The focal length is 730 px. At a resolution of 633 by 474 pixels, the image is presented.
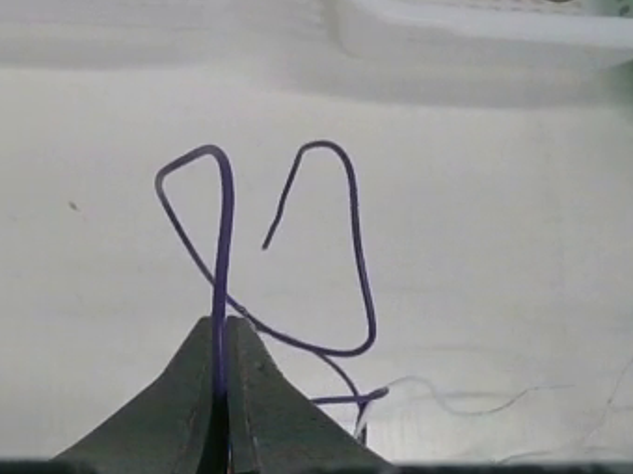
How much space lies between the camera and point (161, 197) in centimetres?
42.0

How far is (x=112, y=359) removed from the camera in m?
0.385

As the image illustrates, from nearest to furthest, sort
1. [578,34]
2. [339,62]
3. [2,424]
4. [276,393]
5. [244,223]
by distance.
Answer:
[276,393]
[2,424]
[578,34]
[244,223]
[339,62]

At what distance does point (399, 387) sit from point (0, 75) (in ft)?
0.985

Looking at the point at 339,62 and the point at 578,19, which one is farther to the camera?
the point at 339,62

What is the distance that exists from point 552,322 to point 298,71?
0.222 metres

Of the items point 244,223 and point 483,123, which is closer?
point 244,223

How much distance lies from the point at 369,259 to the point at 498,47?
5.78 inches

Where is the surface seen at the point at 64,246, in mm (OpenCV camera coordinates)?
(-145, 5, 397)

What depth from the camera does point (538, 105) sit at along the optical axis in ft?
1.670

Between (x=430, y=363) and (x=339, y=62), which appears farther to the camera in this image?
(x=339, y=62)

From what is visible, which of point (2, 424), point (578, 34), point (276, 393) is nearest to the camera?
point (276, 393)

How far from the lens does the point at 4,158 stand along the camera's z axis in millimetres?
403

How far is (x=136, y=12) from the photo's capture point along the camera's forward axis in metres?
0.424

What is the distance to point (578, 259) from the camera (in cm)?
48.1

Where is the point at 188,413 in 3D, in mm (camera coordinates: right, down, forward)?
(-16, 22, 90)

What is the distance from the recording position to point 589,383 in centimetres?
45.7

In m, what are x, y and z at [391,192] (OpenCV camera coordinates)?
(0.043, -0.027, 0.461)

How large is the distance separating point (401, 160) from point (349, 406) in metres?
0.158

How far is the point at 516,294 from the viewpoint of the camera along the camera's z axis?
462 mm

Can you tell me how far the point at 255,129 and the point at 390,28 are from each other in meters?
0.110

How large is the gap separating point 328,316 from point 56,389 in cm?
15.8

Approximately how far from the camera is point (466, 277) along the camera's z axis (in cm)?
45.7
